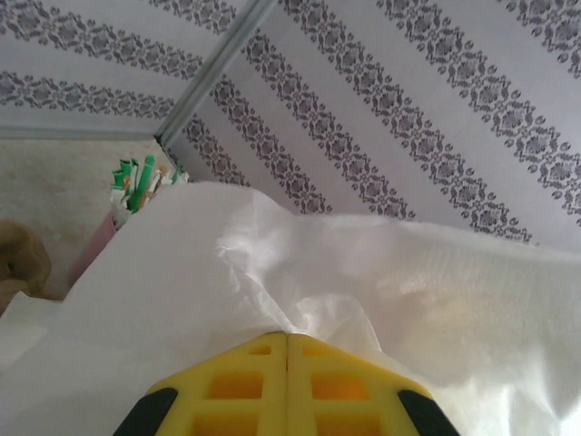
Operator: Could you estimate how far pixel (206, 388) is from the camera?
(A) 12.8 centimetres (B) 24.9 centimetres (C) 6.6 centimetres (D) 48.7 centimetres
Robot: C
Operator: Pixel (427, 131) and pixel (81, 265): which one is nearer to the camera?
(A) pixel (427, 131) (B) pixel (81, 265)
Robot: B
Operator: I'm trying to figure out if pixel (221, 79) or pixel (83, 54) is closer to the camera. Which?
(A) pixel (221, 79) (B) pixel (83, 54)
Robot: B
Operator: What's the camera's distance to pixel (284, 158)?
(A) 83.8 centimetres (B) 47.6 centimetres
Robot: A
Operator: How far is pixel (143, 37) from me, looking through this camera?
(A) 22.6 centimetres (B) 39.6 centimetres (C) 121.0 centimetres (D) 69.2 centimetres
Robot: D
